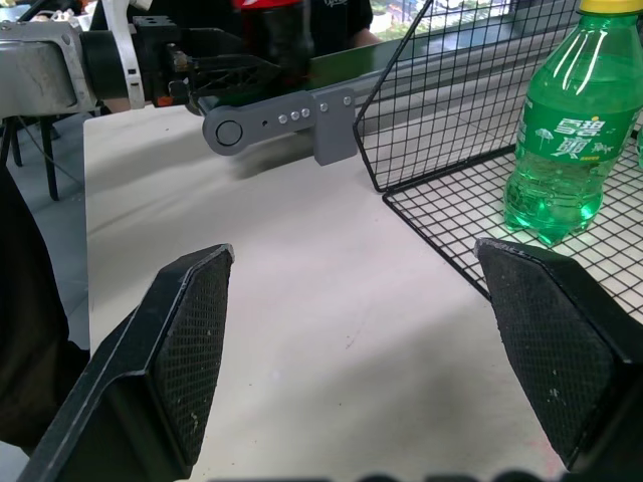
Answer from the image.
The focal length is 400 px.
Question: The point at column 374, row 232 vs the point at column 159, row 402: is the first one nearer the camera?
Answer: no

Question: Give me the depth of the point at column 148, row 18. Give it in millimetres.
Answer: 289 mm

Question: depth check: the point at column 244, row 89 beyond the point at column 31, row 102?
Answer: yes

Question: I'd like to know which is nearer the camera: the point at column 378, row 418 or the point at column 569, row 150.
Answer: the point at column 378, row 418

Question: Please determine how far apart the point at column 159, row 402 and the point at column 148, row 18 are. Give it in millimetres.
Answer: 312 mm

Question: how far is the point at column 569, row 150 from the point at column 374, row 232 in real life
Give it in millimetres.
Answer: 134 mm

